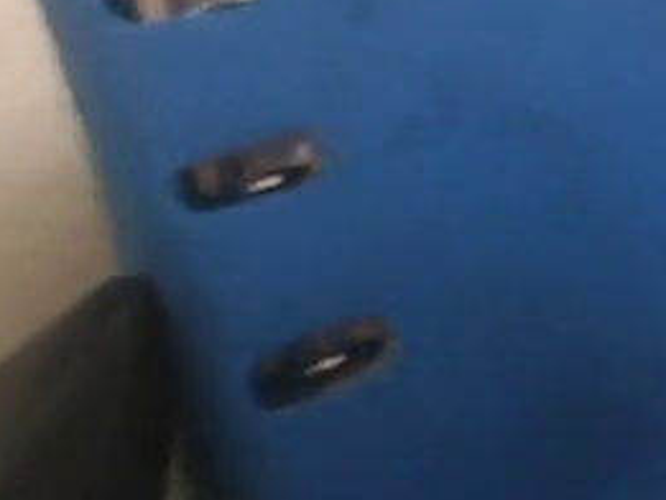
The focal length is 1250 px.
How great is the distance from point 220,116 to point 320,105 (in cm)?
1.1

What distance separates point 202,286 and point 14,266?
0.045 m

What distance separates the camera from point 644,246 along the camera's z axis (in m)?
0.144

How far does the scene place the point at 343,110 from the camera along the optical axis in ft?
0.433

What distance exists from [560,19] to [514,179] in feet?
0.071

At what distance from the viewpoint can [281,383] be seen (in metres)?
0.124

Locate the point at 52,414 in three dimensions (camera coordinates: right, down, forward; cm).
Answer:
(-2.1, 1.2, 10.0)

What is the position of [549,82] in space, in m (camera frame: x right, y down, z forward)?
(0.025, -0.019, 0.143)

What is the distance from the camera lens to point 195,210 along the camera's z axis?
12.4 cm

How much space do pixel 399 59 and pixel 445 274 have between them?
2.4 cm

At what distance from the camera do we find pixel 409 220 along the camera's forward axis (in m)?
0.133

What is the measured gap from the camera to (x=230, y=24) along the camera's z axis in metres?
0.129

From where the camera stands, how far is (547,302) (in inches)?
5.41

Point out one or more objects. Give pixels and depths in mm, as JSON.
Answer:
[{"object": "cover", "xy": [583, 52], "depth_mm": 145}]

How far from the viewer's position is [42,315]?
159 millimetres
